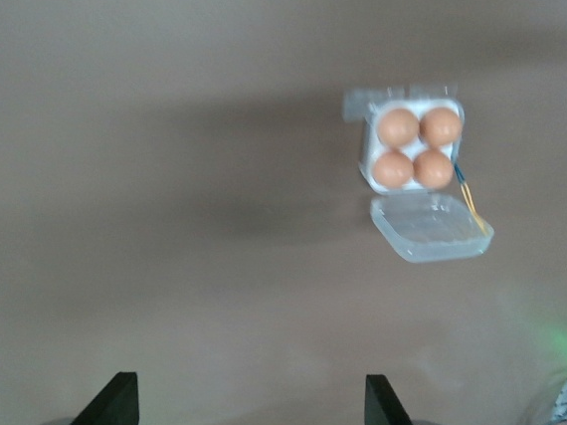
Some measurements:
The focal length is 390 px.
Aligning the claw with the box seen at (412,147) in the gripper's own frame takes 15.3 centimetres right and 13.4 centimetres up.
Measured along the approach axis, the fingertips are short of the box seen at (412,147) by 25.8 centimetres.
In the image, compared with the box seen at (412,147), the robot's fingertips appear lower.
